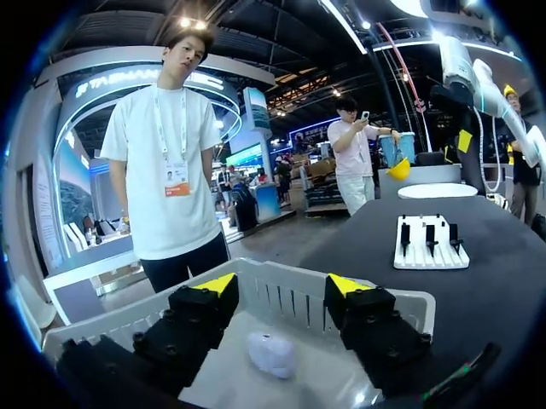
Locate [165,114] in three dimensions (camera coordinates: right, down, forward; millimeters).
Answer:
(-354, -289, 413)

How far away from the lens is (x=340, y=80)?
181.34 inches

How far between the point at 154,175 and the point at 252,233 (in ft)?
9.082

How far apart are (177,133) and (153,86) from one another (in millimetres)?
206

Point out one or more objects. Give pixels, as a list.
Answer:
- earbud case [271, 353]

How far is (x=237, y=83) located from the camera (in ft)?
10.829

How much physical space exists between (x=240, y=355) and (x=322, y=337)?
0.092 meters

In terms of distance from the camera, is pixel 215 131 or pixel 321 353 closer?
pixel 321 353

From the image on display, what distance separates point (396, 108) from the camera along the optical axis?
2018 millimetres

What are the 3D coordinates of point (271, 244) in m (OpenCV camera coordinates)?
(-0.132, 0.493, 2.456)

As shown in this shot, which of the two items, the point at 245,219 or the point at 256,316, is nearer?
the point at 256,316

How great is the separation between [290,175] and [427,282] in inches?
191.22

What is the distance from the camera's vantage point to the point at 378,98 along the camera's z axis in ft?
15.298

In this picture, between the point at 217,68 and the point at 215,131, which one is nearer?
the point at 215,131

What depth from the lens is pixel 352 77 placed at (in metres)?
4.316

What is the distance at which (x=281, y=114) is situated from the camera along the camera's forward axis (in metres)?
6.065

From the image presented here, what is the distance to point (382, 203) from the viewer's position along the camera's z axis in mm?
721

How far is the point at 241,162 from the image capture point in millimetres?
4857
